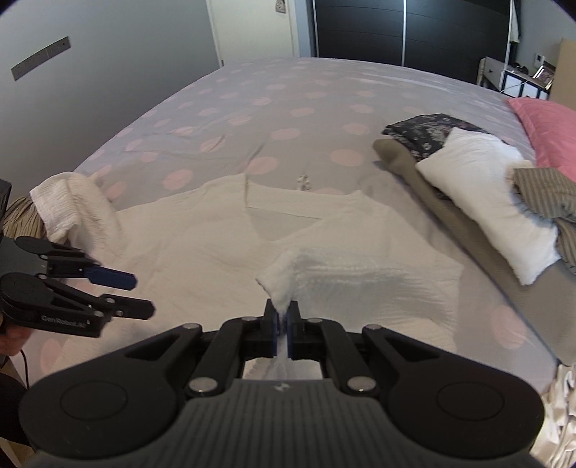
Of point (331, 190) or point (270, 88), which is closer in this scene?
point (331, 190)

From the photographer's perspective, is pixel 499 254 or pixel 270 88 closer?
pixel 499 254

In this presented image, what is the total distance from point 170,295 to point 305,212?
24.9 cm

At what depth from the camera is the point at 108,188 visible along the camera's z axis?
0.585 m

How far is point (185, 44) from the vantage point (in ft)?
5.961

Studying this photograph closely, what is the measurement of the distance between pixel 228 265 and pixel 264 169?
0.249 meters

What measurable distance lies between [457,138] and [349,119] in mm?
348

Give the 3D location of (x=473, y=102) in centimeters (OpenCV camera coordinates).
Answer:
(78.8, -57.7, 79.4)

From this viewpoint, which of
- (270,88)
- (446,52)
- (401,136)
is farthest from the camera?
(446,52)

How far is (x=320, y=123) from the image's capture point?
0.669 metres

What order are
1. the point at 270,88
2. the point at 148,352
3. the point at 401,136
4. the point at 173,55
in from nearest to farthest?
the point at 148,352 < the point at 401,136 < the point at 270,88 < the point at 173,55

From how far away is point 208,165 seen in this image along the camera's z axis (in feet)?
1.902

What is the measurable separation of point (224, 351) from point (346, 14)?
8.221 ft

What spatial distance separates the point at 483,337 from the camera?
0.898 feet

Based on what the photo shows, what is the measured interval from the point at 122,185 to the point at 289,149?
0.420m

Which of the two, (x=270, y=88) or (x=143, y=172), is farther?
(x=270, y=88)

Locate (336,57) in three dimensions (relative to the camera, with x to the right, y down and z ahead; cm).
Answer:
(47.5, -162.9, 195.0)

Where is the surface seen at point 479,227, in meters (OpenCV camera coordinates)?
(0.297, -0.023, 0.331)

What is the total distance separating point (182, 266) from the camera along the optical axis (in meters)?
0.390

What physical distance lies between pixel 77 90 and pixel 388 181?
1.861 m

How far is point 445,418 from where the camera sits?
0.132 feet

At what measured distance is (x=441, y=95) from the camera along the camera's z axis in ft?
2.710

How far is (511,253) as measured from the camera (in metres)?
0.276
